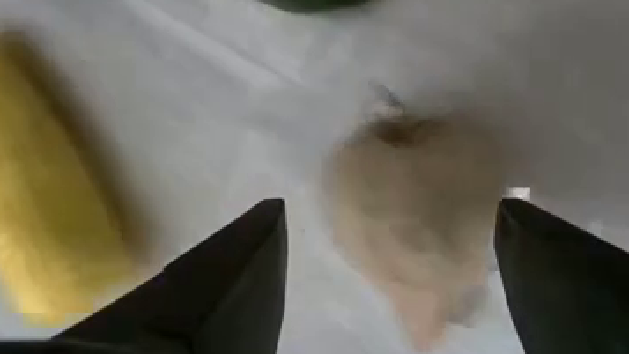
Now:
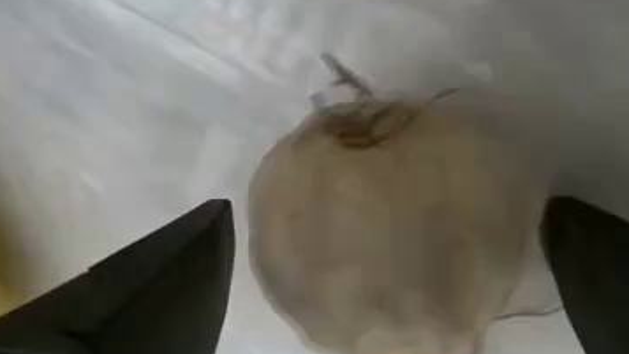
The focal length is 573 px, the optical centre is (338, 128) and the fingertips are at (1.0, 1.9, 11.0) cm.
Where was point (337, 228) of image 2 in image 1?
[384, 201]
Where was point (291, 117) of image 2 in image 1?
[349, 125]
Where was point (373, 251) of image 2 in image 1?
[407, 218]
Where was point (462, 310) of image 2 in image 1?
[467, 251]
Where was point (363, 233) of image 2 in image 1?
[401, 205]
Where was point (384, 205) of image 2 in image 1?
[418, 184]
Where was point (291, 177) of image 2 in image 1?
[352, 165]
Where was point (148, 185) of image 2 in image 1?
[243, 172]
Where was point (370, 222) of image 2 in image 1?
[407, 195]
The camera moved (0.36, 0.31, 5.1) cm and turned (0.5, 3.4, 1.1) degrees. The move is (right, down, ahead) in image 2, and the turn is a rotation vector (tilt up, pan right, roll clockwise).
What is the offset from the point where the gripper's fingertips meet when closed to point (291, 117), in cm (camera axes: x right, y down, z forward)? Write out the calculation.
Match in image 1: (349, 125)
Lens distortion: small
With the camera's turn undone = (349, 125) rotated by (-0.5, -3.4, -1.1) degrees = (315, 130)
Shift in x = 315 - 291 = 24 px
Pixels from centre = 315 - 338 = -23 px
Depth = (focal length · move right - pixels from centre · move ahead) / shift = (573 · 0.36 - (-23) · 5.1) / 24 = (206.28 - (-117.3)) / 24 = 323.58 / 24 = 13.5 cm
Right of the camera = (x - centre x) · depth / focal length = (291 - 338) · 13.5 / 573 = -1.1 cm
Down from the camera = (y - centre y) · depth / focal length = (117 - 128) · 13.5 / 573 = -0.3 cm
From the fingertips = (right, down, depth) - fingertips = (-1.1, -0.3, 13.5) - (1.0, 1.9, 11.0) = (-2.1, -2.2, 2.5) cm
Between the fingers? no
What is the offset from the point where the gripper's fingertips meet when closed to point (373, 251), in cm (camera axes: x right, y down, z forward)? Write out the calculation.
Match in image 1: (407, 218)
Lens distortion: small
With the camera's turn undone = (407, 218) rotated by (-0.5, -3.4, -1.1) degrees = (375, 222)
Shift in y = 222 - 251 = -29 px
Pixels from centre = 222 - 128 = 94 px
Depth = (focal length · move down - pixels from centre · move ahead) / shift = (573 · 0.31 - 94 · 5.1) / (-29) = (177.63 - 479.4) / (-29) = -301.77 / (-29) = 10.4 cm
Right of the camera = (x - centre x) · depth / focal length = (373 - 338) · 10.4 / 573 = 0.6 cm
Down from the camera = (y - centre y) · depth / focal length = (251 - 128) · 10.4 / 573 = 2.2 cm
From the fingertips = (right, down, depth) - fingertips = (0.6, 2.2, 10.4) - (1.0, 1.9, 11.0) = (-0.4, 0.3, -0.6) cm
Between the fingers? yes
